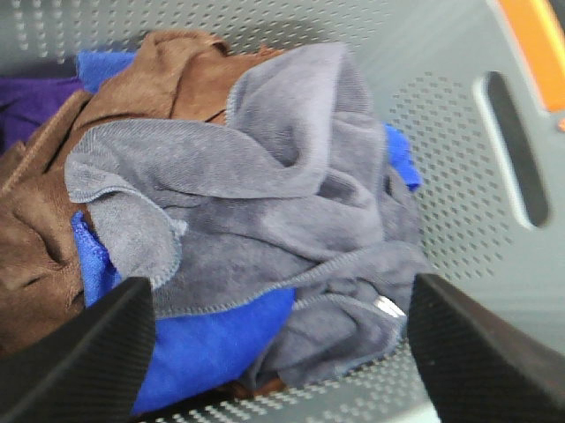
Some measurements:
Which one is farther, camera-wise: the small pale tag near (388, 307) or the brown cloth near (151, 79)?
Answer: The small pale tag.
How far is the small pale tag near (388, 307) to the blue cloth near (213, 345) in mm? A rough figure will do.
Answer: 138 mm.
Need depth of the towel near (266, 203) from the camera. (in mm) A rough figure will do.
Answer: 271 mm.
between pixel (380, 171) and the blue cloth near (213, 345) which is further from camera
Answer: Pixel (380, 171).
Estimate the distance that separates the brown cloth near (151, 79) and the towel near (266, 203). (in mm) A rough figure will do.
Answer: 108 mm.
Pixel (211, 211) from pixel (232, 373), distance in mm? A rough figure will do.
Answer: 100 mm.
